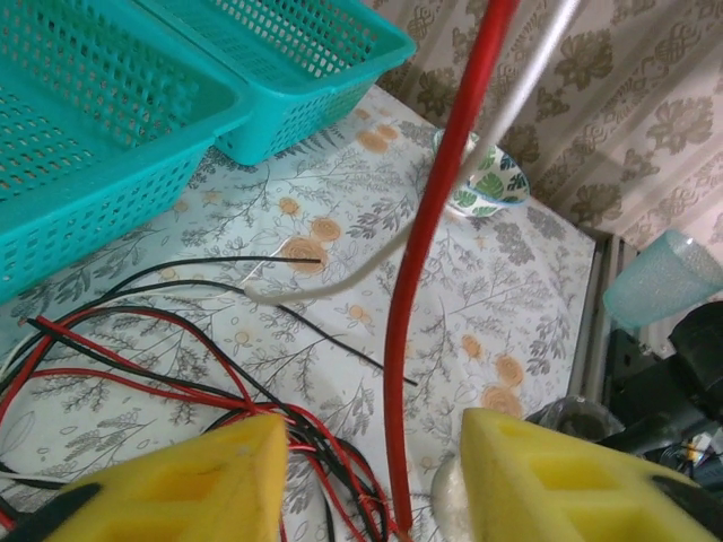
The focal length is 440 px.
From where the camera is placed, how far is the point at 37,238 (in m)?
0.216

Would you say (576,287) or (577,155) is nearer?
(576,287)

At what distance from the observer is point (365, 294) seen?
0.368 meters

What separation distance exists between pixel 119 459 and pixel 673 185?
0.661 meters

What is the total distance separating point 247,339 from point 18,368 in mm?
124

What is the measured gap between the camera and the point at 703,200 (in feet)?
1.828

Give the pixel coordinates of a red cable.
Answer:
(403, 294)

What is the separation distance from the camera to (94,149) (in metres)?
0.342

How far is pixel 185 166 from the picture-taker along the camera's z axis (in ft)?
0.950

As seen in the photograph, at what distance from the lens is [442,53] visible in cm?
61.7

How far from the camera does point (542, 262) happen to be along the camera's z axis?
51.0cm

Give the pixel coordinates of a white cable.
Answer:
(514, 96)

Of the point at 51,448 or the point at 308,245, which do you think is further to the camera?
the point at 308,245

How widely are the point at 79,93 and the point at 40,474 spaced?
27.9 centimetres

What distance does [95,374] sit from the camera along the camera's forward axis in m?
0.245

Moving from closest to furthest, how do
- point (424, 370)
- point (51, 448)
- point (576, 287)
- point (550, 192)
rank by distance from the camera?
point (51, 448) < point (424, 370) < point (576, 287) < point (550, 192)

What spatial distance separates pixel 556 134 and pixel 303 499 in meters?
0.560

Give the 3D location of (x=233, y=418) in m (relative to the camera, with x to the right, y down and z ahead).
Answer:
(-0.076, 0.084, 0.252)

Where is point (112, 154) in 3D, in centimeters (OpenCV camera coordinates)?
(-20.0, -9.3, 34.5)
